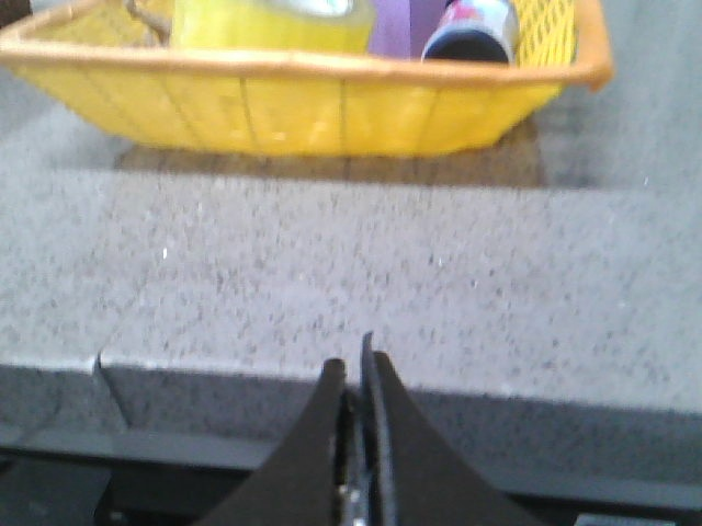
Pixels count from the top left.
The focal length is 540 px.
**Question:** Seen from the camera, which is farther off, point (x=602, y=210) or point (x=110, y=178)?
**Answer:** point (x=110, y=178)

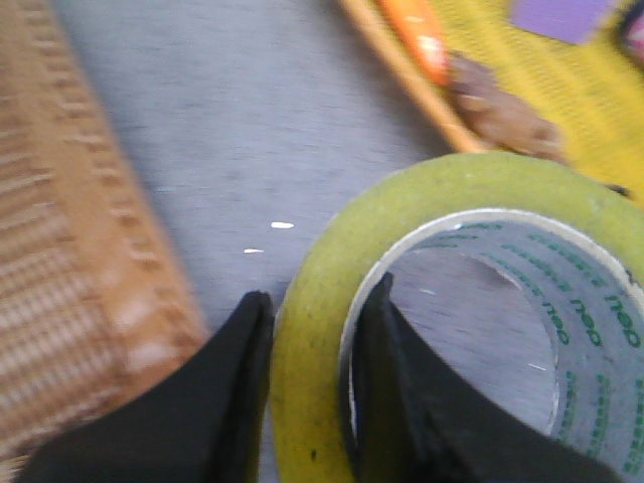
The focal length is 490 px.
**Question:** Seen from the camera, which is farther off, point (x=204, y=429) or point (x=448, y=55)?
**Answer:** point (x=448, y=55)

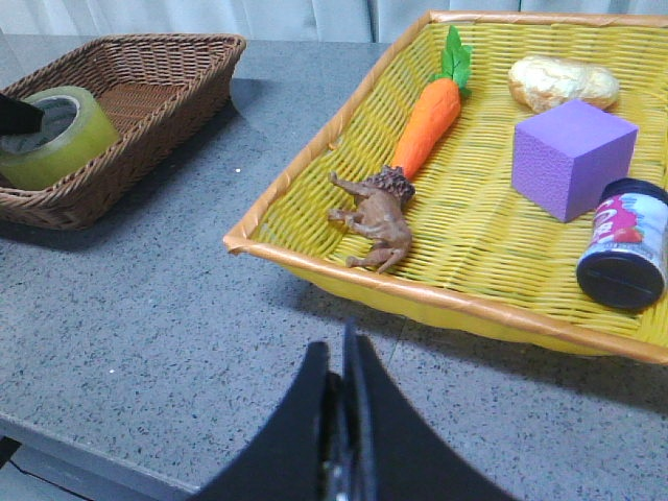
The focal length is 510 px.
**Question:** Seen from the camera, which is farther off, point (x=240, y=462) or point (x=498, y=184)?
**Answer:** point (x=498, y=184)

